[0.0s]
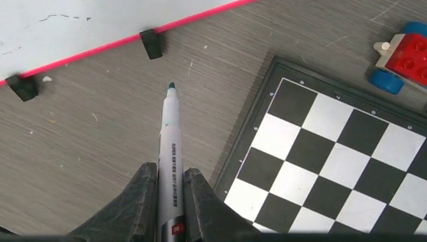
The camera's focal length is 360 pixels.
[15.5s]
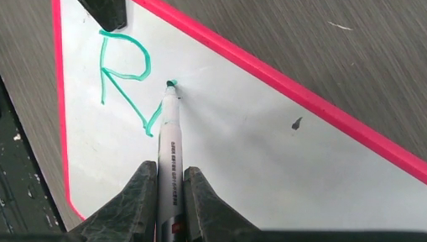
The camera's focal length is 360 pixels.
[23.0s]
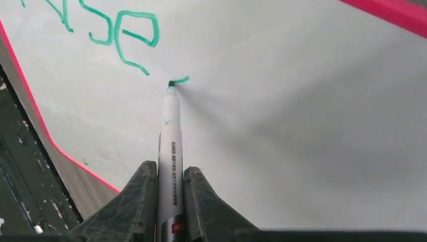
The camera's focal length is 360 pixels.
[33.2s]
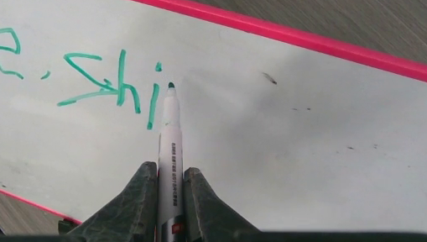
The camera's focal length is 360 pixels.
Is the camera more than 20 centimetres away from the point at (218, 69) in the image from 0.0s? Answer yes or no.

yes

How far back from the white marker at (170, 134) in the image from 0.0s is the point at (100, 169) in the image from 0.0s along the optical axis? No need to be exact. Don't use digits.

twenty-four centimetres

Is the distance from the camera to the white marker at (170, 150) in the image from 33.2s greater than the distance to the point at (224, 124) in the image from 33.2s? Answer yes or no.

no

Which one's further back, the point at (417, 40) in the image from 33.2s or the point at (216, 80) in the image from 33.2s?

the point at (417, 40) in the image from 33.2s

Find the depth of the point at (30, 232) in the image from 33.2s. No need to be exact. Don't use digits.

forty-two centimetres

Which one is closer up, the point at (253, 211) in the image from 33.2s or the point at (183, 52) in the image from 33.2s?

the point at (183, 52) in the image from 33.2s

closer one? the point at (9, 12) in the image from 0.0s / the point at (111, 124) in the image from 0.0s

the point at (9, 12) in the image from 0.0s

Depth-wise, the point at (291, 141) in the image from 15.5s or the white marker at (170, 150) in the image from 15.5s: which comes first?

the white marker at (170, 150) in the image from 15.5s

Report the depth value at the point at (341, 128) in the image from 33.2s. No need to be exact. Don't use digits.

nineteen centimetres

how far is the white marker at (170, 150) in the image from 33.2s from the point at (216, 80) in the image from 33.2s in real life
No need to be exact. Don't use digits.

seven centimetres

